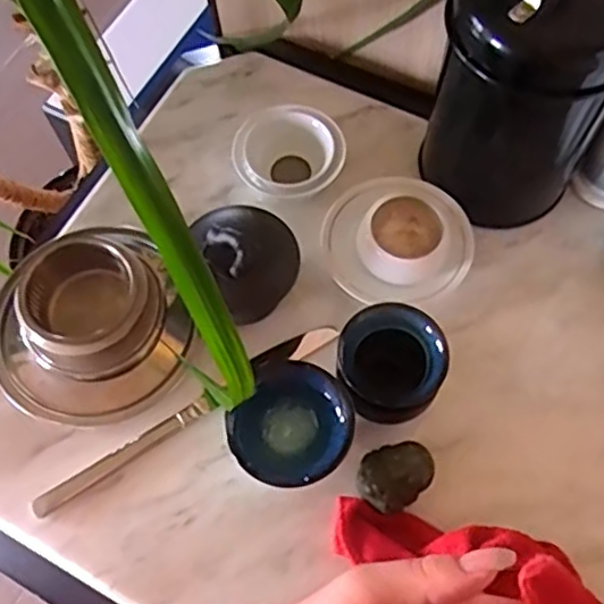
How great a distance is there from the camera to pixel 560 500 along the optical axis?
395 mm

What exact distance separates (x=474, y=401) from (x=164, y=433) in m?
0.189

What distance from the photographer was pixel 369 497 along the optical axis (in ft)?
1.239

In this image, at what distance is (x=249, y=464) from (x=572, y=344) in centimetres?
21.6

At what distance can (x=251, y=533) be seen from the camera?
39.6 centimetres

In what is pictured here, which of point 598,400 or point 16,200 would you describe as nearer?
point 598,400

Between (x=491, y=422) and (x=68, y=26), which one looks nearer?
(x=68, y=26)

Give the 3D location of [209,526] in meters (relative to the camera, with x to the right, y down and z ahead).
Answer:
(-0.054, 0.130, 0.398)

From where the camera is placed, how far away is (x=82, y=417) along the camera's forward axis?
42.4 cm

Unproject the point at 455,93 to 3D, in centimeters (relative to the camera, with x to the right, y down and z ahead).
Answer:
(9.2, -12.4, 41.1)

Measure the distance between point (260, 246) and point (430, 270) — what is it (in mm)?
108

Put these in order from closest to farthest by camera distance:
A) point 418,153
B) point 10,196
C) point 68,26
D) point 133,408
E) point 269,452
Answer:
point 68,26 < point 269,452 < point 133,408 < point 418,153 < point 10,196

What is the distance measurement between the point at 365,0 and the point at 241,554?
37.8cm

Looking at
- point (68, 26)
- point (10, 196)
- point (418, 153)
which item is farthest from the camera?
point (10, 196)

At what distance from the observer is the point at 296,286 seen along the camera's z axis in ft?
1.468

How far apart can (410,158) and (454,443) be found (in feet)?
0.653

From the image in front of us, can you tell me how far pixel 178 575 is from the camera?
38.8 cm

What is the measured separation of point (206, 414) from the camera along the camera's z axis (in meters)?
0.421

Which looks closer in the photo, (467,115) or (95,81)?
(95,81)

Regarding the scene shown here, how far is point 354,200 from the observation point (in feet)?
1.496

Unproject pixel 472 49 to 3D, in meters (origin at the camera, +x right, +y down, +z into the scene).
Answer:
(0.090, -0.133, 0.363)

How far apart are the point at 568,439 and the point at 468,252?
128 mm

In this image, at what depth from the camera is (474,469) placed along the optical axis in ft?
1.328
